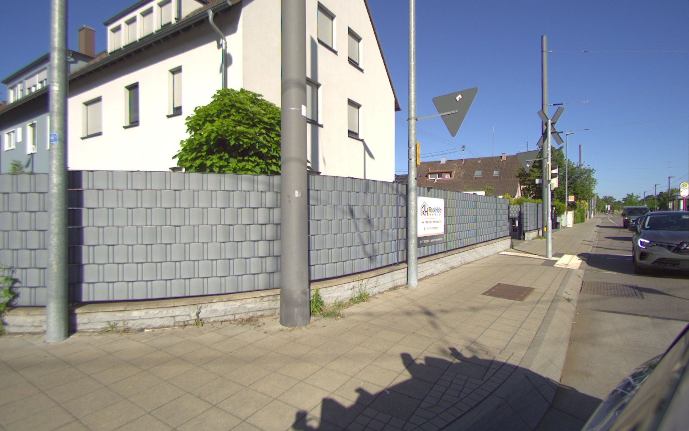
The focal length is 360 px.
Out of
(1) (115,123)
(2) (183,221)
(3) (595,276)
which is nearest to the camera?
(2) (183,221)

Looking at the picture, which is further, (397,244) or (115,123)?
(115,123)

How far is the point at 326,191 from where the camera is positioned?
196 inches

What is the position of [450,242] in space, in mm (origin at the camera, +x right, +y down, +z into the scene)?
(2664, 734, 8621)

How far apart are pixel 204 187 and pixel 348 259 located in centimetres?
226

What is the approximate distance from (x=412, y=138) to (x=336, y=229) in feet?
8.12

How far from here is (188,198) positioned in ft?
13.7

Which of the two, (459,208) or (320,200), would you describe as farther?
(459,208)

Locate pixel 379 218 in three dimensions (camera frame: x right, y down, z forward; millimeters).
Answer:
(653, 106, 5934)

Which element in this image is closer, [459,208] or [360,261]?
[360,261]

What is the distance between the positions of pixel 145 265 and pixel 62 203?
1.00 m

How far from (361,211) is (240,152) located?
247cm

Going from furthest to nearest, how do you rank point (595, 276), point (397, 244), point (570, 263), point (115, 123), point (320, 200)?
point (115, 123) → point (570, 263) → point (595, 276) → point (397, 244) → point (320, 200)

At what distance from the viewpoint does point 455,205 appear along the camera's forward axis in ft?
29.4

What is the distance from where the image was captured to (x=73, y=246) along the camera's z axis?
3934 millimetres

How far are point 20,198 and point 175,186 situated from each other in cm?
163

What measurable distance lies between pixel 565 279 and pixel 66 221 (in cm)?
842

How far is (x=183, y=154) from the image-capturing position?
20.9ft

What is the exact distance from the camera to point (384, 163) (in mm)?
16414

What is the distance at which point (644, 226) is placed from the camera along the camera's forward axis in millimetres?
10019

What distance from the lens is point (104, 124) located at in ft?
44.0

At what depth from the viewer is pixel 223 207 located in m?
4.31

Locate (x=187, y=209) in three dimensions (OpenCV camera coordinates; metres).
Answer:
(-1.79, -0.03, 4.20)
